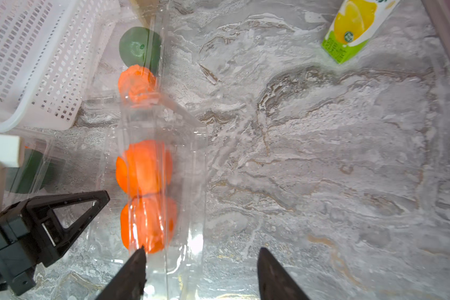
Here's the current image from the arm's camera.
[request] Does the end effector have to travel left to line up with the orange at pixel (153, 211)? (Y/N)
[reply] Y
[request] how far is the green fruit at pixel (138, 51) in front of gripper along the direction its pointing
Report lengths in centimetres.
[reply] 26.3cm
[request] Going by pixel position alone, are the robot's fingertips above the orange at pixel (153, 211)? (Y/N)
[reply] N
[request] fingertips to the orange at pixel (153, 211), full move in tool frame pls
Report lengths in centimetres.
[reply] left by 5.7cm, down by 6.6cm, forward by 10.6cm
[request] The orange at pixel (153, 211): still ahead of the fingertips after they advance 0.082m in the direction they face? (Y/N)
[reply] Y
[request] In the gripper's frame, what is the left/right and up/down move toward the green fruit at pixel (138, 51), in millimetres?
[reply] left by 98mm, up by 99mm
